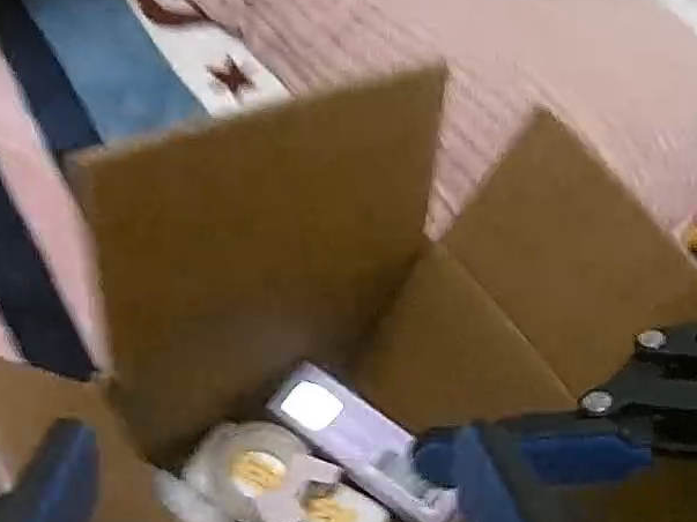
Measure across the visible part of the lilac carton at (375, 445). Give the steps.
True size ≈ 2.9 cm
Edge pixels: (349, 479), (394, 423)
Size in the image = √((394 - 349)² + (479 - 423)²) = 72 px
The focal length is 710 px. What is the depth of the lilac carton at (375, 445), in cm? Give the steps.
Depth = focal length × true size / size in the image = 710 × 2.9 / 72 = 28.6 cm
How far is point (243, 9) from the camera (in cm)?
45.9
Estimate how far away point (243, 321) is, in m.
0.23
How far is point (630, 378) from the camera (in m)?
0.17
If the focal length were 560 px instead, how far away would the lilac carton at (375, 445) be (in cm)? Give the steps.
Depth = focal length × true size / size in the image = 560 × 2.9 / 72 = 22.6 cm
